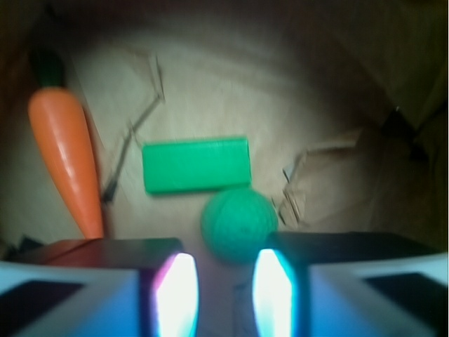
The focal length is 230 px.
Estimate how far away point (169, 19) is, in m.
0.146
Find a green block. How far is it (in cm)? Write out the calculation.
Position in the image: (196, 164)
Edge pixels: (143, 170), (249, 162)
Apparent span = √((249 - 143)² + (170 - 162)²) = 106 px
Physical span ≈ 6.1 cm
Depth = focal length × physical span / apparent span = 230 × 6.1 / 106 = 13.2 cm
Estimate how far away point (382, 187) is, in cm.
13.8
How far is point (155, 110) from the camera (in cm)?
14.9
